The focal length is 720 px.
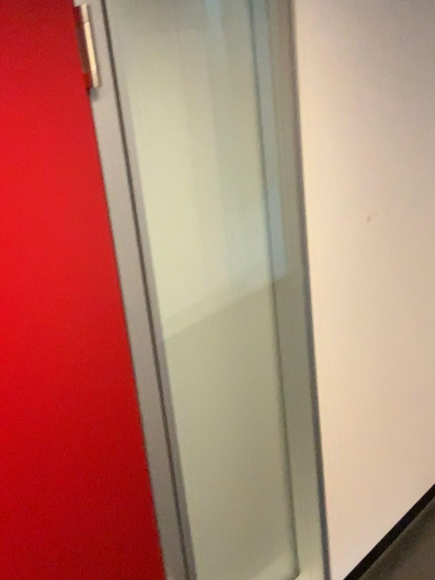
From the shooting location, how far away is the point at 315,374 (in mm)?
1746

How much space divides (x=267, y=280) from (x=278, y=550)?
745mm

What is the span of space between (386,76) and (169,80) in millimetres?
622

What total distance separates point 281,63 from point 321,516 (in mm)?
1159

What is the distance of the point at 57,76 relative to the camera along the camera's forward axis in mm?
1057

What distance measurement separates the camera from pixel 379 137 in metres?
1.74

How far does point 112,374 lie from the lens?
1269 mm

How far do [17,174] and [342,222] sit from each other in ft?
2.86

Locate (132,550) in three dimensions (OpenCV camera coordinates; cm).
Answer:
(-16, 49, 140)

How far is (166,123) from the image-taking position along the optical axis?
1.37m

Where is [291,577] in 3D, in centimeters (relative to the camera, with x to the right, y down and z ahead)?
(20, 76, 196)

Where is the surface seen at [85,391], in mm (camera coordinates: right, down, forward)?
(-225, 172, 1229)

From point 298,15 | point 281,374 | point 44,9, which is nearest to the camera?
point 44,9

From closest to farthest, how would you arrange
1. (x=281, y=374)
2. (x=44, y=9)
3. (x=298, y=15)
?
1. (x=44, y=9)
2. (x=298, y=15)
3. (x=281, y=374)

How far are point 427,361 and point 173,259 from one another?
105cm

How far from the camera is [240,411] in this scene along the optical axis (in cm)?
174

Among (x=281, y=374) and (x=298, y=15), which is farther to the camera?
(x=281, y=374)

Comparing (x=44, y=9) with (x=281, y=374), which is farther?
(x=281, y=374)

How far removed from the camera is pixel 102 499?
51.5 inches

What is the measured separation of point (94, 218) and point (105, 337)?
209 mm

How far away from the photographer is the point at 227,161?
1.52m

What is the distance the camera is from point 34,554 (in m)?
1.22
